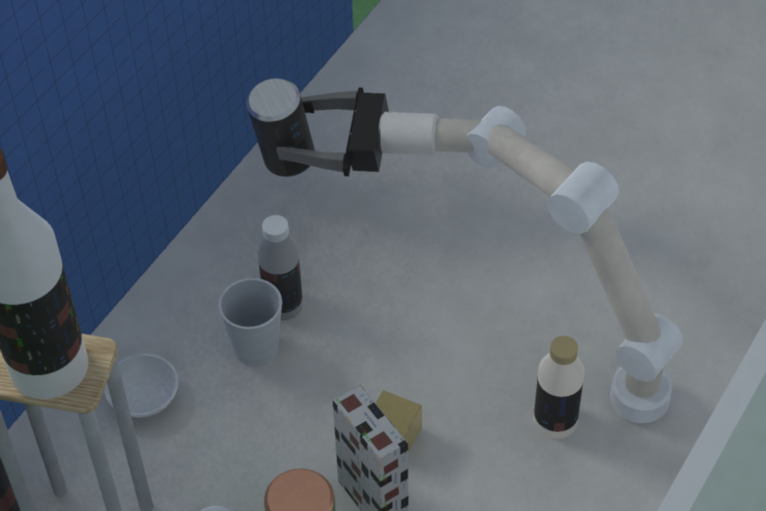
Now find how far the cup near (x=252, y=311) is from the bowl near (x=147, y=383). Answer in m. Leave out the unit.
=> 0.15
Give an estimate of the distance between the bottle near (x=558, y=390) and the can near (x=279, y=124). Answer in m. Leave out the unit.
=> 0.47
For this image, determine the depth of the spot at (x=216, y=390). Answer in m. Leave out the unit.
=> 1.95
I want to know how far the bottle near (x=558, y=390) is from the camera. Answer in m. Leave out the unit.
=> 1.82
Which is closest to the camera between the spot at (x=62, y=402) and the cup near (x=252, y=311)?
=> spot at (x=62, y=402)
What's the distance from my viewpoint to the can near (x=279, y=124), in m? Leave out the unit.
=> 1.98
How much distance separates the camera from the bowl near (x=147, y=383), in m? Leave out the unit.
=> 1.95
Please determine how far apart the spot at (x=62, y=402) and the spot at (x=610, y=357) are. Answer in m. Leave out the unit.
=> 0.70
